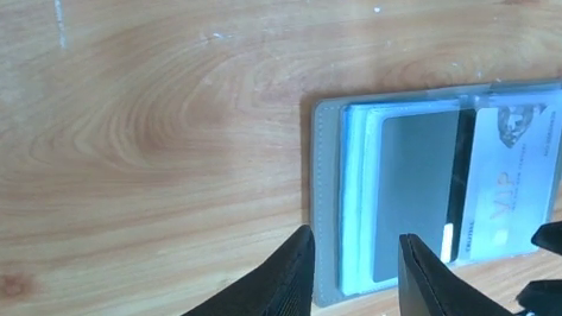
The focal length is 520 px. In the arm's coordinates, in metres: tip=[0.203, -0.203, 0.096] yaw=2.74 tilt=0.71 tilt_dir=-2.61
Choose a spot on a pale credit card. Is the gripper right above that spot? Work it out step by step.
Pale credit card: pixel (518, 120)
Where the gripper would land: (265, 157)
Gap right in the picture: about 0.130 m
Gap up in the picture: about 0.009 m
Picture right, in the arm's axes = (cos(yaw), sin(yaw)) = (cos(2.74), sin(2.74)) = (-0.920, 0.391)
Picture up, in the arm's axes = (-sin(yaw), cos(yaw)) = (-0.391, -0.920)
Move = gap right * picture right + gap up * picture up = 0.130 * (-0.920, 0.391) + 0.009 * (-0.391, -0.920) = (-0.123, 0.043) m
New position = tip + move = (0.203, -0.203) + (-0.123, 0.043) = (0.080, -0.160) m
Distance to move = sqrt((-0.123)^2 + 0.043^2) = 0.130 m
Lined up (within 0.02 m)? 0.130 >= 0.02, so no
